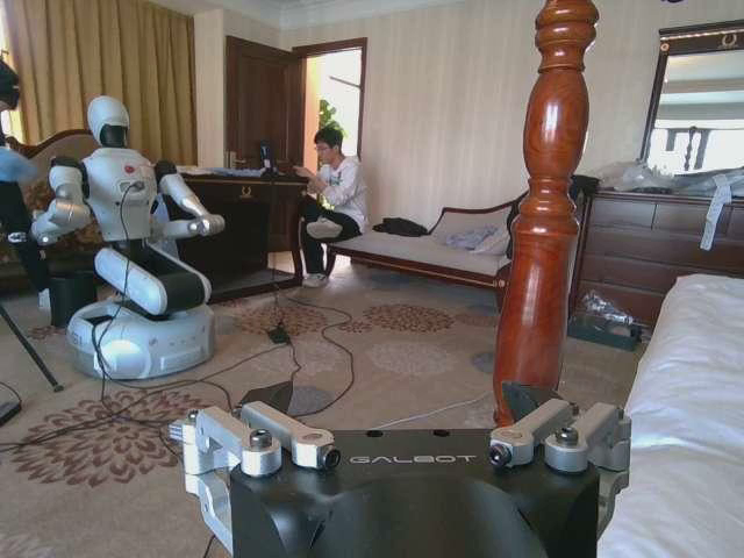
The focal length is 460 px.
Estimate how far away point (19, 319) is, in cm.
241.2
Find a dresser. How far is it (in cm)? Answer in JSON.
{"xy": [639, 238], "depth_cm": 278.2}
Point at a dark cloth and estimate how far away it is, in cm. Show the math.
Position in the image: (393, 226)
Endpoints: (381, 223), (428, 232)
Span in the image = sqrt((428 - 381)^2 + (232 - 223)^2) = 48 px
True span: about 42.8 cm
Depth = focal length * true span / span in the image = 460 * 42.8 / 48 = 410.2 cm
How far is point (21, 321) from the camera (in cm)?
237.9
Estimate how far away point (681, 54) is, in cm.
286.9
